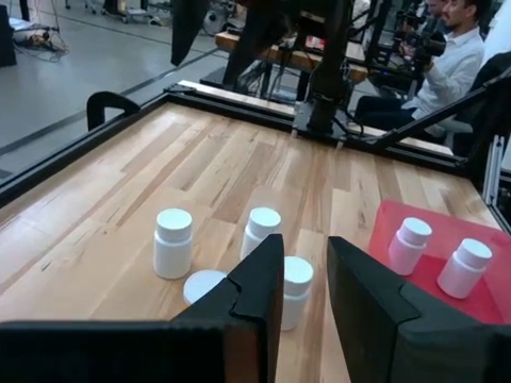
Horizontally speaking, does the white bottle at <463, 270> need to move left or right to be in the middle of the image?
Left
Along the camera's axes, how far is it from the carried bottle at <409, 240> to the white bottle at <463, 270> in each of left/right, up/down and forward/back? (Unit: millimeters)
63 mm to the right, 35 mm down and 12 mm back
